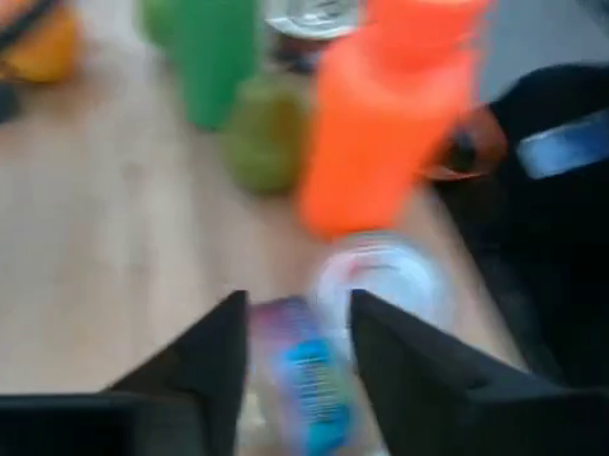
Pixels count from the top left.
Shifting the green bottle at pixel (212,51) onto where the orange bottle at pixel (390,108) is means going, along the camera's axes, 8.9cm right, 6.7cm down and 9.3cm back.
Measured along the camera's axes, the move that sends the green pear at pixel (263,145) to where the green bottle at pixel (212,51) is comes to 3.4cm left, 6.6cm up and 1.1cm forward.
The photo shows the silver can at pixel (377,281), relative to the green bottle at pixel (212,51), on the right.
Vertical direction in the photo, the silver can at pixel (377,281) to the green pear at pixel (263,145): up.
